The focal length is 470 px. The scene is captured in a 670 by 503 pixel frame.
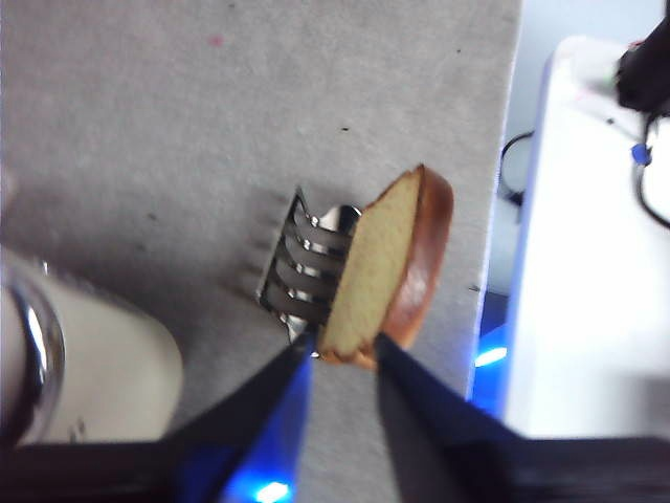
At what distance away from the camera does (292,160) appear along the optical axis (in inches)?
14.94

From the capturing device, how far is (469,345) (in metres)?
0.345

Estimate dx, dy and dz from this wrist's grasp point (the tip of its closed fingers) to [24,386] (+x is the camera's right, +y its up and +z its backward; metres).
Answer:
(-0.107, -0.015, -0.035)

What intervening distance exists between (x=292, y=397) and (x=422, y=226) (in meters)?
0.098

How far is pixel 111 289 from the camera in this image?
34.6 cm

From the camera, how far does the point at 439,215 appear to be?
0.612 ft

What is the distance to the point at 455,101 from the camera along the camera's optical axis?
39.9 cm

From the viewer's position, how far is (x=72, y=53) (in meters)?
0.393

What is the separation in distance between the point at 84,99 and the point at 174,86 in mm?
71

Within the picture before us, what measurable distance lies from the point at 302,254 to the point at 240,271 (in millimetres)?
48

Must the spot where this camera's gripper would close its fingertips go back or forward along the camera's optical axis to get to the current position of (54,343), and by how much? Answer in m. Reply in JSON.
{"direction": "forward", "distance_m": 0.045}

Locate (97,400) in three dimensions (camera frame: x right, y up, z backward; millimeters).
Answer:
(-99, -60, -194)

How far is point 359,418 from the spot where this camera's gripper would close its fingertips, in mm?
224

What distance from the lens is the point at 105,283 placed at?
0.347 m

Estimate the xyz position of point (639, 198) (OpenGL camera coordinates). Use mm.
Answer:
(238, 43, -384)

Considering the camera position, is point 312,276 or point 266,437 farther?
point 312,276

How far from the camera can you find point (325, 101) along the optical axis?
1.294 ft

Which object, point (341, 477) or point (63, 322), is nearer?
point (63, 322)

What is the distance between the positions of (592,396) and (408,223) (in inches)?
9.70

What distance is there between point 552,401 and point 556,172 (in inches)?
7.06

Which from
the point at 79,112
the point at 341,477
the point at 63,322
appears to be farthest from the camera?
the point at 79,112

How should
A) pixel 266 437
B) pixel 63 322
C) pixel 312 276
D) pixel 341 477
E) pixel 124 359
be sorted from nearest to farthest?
pixel 266 437 → pixel 63 322 → pixel 124 359 → pixel 341 477 → pixel 312 276

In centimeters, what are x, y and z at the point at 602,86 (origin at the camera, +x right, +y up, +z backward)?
(22.2, 14.2, -40.8)

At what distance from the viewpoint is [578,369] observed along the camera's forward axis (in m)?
0.348

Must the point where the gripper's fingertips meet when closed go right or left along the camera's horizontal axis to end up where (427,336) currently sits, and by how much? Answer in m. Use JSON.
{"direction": "right", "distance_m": 0.061}

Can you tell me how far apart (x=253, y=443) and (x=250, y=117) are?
0.345 metres

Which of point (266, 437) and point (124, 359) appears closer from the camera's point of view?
point (266, 437)
